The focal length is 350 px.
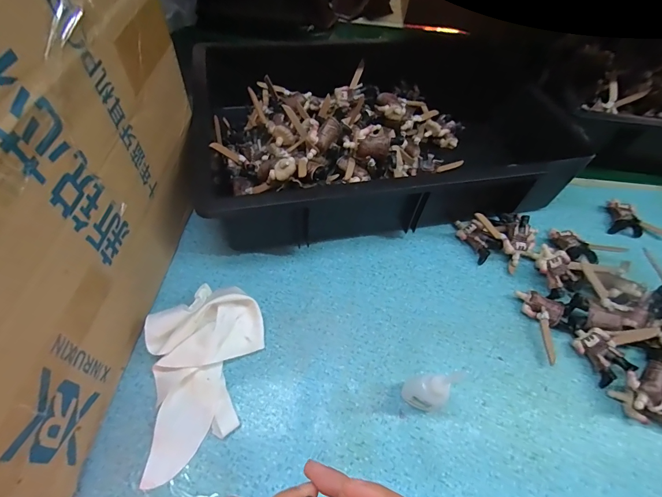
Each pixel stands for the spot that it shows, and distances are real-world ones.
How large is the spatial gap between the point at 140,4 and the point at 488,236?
39.8cm

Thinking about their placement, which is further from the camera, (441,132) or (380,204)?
(441,132)

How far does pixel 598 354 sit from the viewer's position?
0.35 m

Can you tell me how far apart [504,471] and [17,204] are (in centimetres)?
39.9

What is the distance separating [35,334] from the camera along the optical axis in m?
0.20

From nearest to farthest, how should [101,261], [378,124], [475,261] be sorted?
[101,261]
[475,261]
[378,124]

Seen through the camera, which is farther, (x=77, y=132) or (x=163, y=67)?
(x=163, y=67)

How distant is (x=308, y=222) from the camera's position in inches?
16.20

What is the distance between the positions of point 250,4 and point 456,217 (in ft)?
1.86

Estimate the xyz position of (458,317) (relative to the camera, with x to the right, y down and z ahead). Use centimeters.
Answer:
(13.8, 7.4, 37.8)

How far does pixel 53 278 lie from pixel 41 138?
8.2 cm

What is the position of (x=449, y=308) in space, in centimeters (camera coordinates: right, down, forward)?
(12.9, 6.6, 38.3)

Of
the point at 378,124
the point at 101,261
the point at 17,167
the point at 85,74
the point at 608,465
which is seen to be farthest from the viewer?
the point at 378,124

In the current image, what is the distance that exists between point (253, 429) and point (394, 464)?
4.90 inches

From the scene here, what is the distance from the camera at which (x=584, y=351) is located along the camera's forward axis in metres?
0.36

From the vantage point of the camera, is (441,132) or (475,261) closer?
(475,261)

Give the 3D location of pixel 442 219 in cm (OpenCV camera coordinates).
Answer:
(14.0, -3.7, 44.3)

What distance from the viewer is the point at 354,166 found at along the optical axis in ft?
1.28

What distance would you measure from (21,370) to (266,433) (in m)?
0.18

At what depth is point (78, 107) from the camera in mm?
215

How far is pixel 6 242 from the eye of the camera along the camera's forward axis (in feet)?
0.59

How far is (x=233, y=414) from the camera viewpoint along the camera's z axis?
0.30 meters

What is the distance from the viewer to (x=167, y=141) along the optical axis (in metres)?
0.34
